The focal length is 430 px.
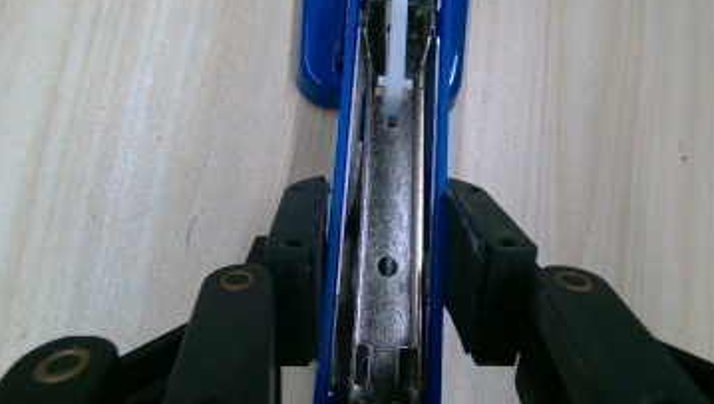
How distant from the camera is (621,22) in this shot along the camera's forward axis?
0.507 feet

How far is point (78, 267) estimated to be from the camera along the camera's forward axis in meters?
0.114

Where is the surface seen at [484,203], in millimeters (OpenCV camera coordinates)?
(25, 0, 86)

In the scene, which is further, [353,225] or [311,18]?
[311,18]

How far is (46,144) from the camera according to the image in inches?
4.75

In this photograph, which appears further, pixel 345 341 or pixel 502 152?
pixel 502 152

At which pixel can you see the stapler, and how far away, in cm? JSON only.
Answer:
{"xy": [398, 96], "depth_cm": 9.3}

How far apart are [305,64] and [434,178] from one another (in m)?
0.057

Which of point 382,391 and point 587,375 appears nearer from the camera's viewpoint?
point 587,375

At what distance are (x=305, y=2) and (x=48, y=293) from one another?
0.356 ft

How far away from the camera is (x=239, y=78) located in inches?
5.19

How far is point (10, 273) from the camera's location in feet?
0.367

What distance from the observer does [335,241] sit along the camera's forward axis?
8.7 cm

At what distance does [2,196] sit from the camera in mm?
116

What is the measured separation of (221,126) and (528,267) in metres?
0.094

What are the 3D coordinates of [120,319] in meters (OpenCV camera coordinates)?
(-0.063, 0.031, 0.112)

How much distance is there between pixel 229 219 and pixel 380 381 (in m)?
0.064

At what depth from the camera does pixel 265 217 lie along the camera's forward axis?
123mm
